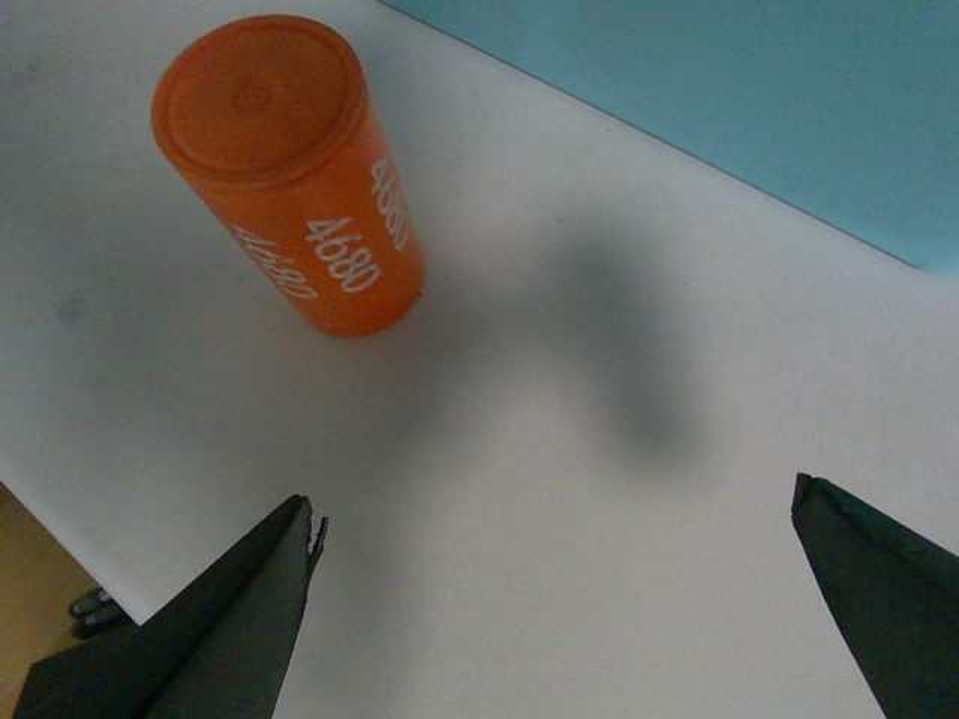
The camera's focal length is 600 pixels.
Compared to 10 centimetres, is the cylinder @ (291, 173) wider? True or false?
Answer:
false
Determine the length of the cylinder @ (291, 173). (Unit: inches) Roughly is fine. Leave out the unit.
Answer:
3
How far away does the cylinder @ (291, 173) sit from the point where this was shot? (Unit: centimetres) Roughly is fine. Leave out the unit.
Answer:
12
